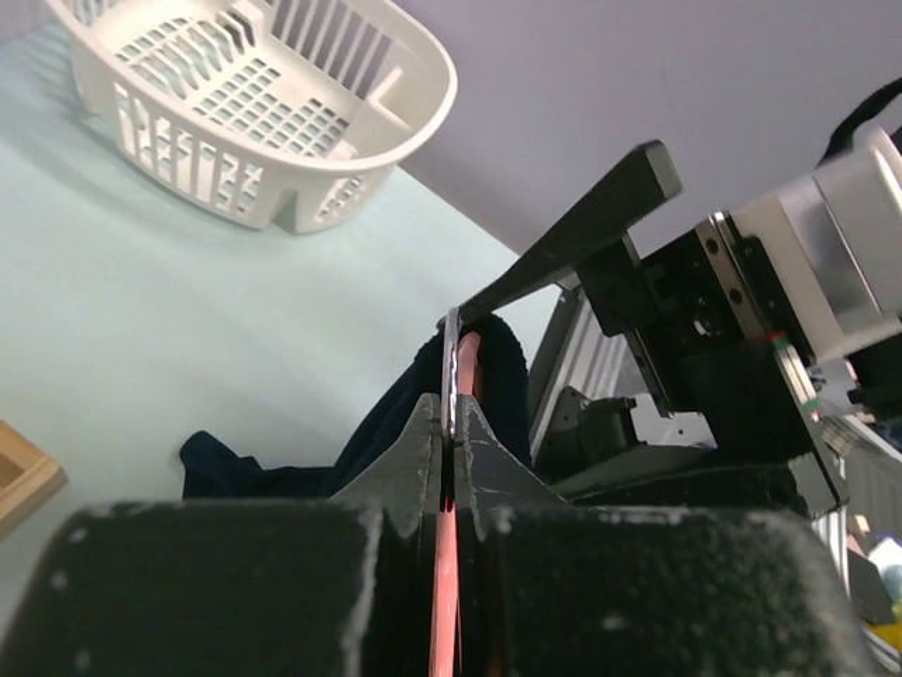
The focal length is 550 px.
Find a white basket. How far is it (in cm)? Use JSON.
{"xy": [268, 109], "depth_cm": 70.6}
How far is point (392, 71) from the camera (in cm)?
69.9
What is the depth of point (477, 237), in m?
0.795
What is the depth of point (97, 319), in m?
0.520
